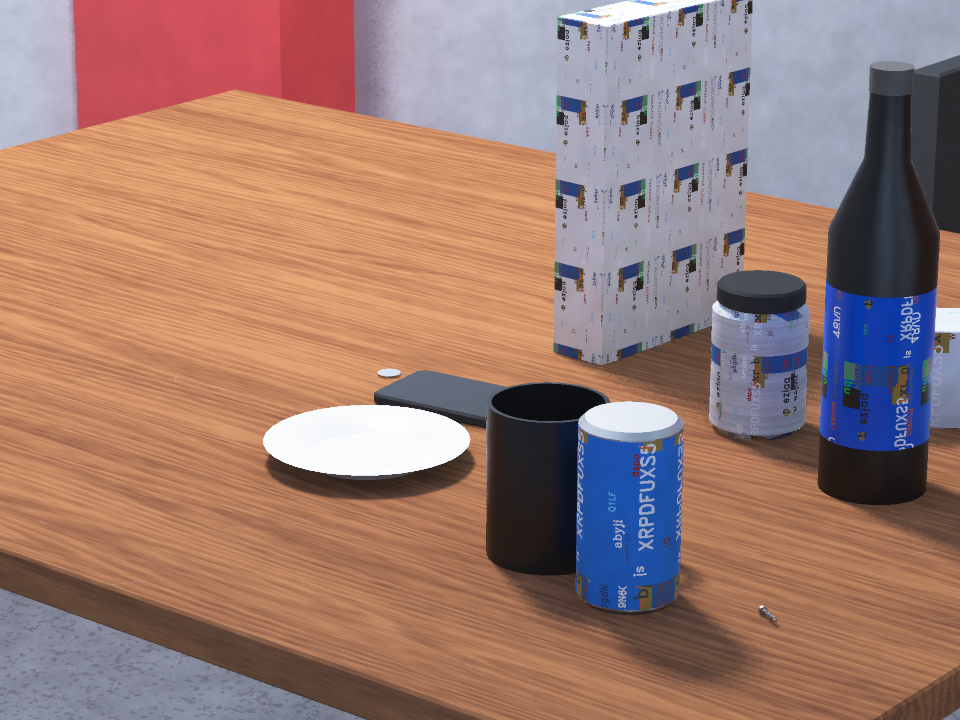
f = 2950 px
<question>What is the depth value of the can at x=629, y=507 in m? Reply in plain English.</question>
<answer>Roughly 1.83 m from the viewpoint.</answer>
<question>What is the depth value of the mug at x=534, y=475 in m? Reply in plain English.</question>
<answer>Roughly 1.90 m from the viewpoint.</answer>
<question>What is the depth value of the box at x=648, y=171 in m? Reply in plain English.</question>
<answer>Roughly 2.32 m from the viewpoint.</answer>
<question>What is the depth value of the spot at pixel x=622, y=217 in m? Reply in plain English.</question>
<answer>Roughly 2.30 m from the viewpoint.</answer>
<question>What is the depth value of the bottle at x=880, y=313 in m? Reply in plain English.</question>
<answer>Roughly 2.00 m from the viewpoint.</answer>
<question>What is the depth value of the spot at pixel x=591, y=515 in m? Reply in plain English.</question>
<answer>Roughly 1.84 m from the viewpoint.</answer>
